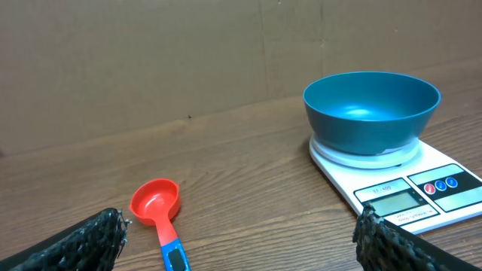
**Question:** To center the gripper on the blue bowl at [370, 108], go left or right?
**Answer:** Right.

**Question:** Determine the left-right offset of the white scale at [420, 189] from the fingertips. Report lengths in meters. Roughly is fine.
**Answer:** Right 0.21 meters.

**Question:** How far is it, along the gripper's heading, from the fingertips to the blue bowl (meters)? Roughly is fine.
**Answer:** Approximately 0.31 meters.

**Question:** how far ahead of the gripper tips is the white scale along its axis
Report lengths in meters. Roughly is fine.
**Answer:** Approximately 0.16 meters.

